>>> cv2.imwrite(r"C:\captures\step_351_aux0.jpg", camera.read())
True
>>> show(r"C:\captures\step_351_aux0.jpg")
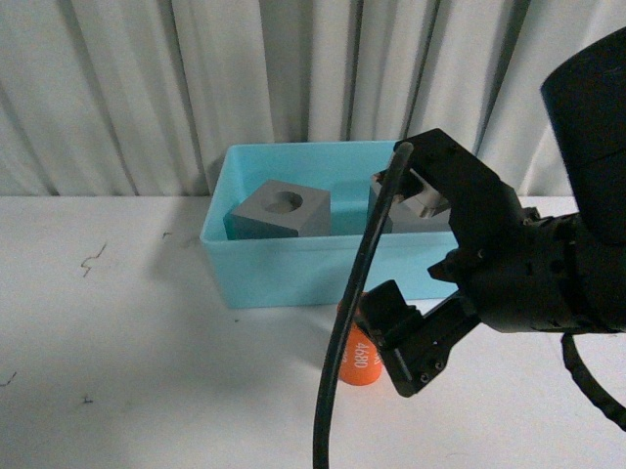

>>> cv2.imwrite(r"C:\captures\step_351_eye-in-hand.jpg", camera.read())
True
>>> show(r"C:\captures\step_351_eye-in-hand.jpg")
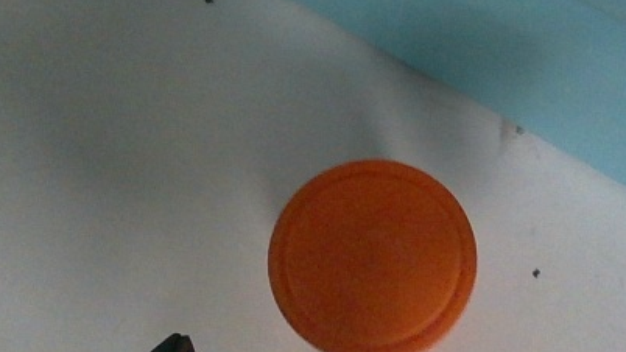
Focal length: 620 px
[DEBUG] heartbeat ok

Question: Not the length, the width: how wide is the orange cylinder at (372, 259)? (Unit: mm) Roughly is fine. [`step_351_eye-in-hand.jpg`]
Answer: Approximately 48 millimetres

